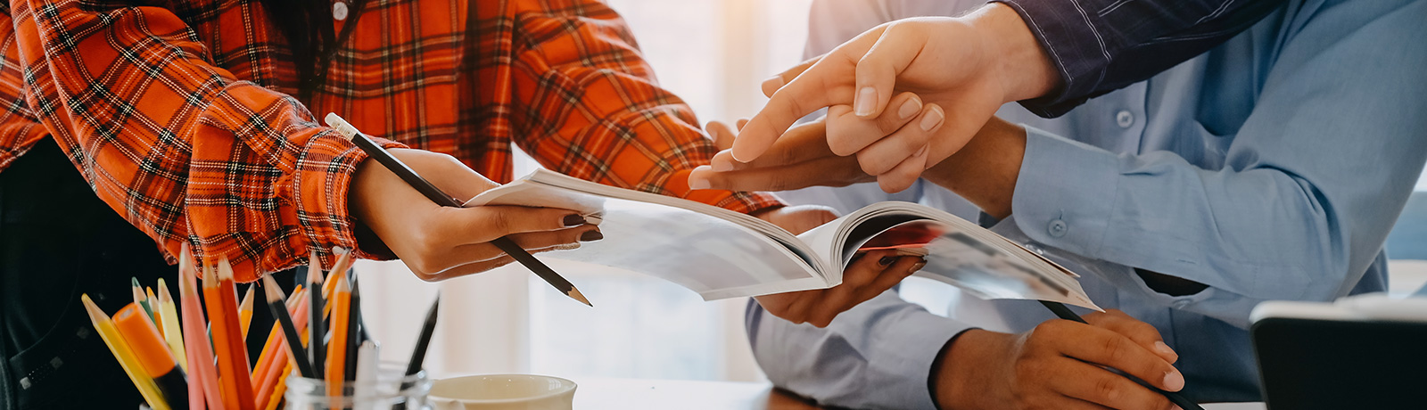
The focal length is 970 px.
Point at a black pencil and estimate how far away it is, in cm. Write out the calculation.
Position in the image: (449, 201)
Edges: (327, 116), (587, 304)
Apparent size = √((587 - 327)² + (304 - 116)²) = 321 px
Actual size ≈ 18.0 cm
Distance = focal length · actual size / apparent size = 970 · 18.0 / 321 = 54.4 cm
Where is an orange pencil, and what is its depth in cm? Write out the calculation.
Position in the image: (339, 336)
Edges: (334, 396), (342, 274)
Apparent size = √((342 - 334)² + (396 - 274)²) = 122 px
Actual size ≈ 5.6 cm
Distance = focal length · actual size / apparent size = 970 · 5.6 / 122 = 44.5 cm
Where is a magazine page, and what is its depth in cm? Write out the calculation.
Position in the image: (672, 242)
Edges: (482, 194), (827, 285)
Apparent size = √((827 - 482)² + (285 - 194)²) = 357 px
Actual size ≈ 20.2 cm
Distance = focal length · actual size / apparent size = 970 · 20.2 / 357 = 54.9 cm
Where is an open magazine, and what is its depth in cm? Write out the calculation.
Position in the image: (778, 250)
Edges: (466, 204), (1077, 276)
Apparent size = √((1077 - 466)² + (276 - 204)²) = 615 px
Actual size ≈ 34.6 cm
Distance = focal length · actual size / apparent size = 970 · 34.6 / 615 = 54.6 cm
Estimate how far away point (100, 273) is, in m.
0.68
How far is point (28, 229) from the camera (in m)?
0.66
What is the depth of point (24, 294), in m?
0.66
